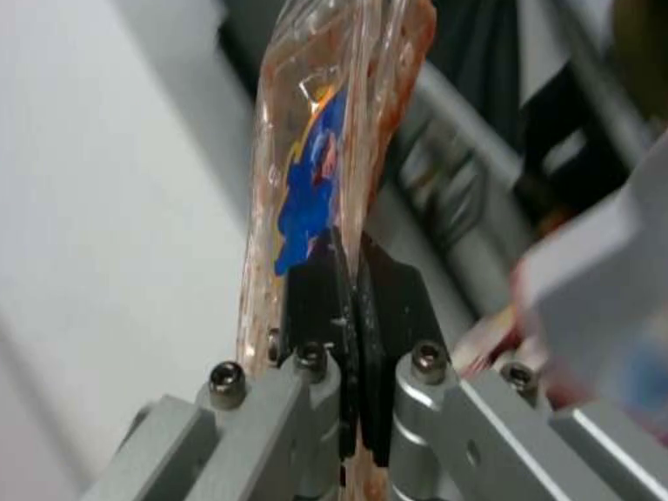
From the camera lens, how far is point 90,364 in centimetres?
109.3

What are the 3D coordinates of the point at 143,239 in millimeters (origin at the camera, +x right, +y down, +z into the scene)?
(-426, -18, 910)

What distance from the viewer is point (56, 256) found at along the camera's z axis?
102.0 centimetres

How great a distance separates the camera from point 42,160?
0.939m

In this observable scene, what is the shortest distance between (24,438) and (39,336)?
0.220 metres

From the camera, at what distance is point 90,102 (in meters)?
0.840

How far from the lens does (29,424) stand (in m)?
1.152

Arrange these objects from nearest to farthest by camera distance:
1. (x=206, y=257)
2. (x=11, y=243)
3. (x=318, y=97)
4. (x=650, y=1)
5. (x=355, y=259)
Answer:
(x=355, y=259) → (x=318, y=97) → (x=206, y=257) → (x=11, y=243) → (x=650, y=1)

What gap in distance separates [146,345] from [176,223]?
0.286 meters

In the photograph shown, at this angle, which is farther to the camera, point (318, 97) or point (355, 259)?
point (318, 97)

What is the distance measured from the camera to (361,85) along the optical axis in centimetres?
13.6

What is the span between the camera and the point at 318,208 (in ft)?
0.500

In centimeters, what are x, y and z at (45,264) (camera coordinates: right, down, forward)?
(-75.0, 2.8, 104.6)

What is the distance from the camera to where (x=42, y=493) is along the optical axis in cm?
112.6

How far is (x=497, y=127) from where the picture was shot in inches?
43.59

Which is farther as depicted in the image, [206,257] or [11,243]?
[11,243]

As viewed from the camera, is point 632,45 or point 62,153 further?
point 632,45

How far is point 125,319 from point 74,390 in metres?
0.318

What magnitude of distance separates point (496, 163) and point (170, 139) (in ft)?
2.559

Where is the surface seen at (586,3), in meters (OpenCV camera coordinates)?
(1.134, -0.836, 1.950)

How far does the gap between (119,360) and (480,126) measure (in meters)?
1.019

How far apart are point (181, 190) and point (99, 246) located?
0.288m

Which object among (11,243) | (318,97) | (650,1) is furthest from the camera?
(650,1)
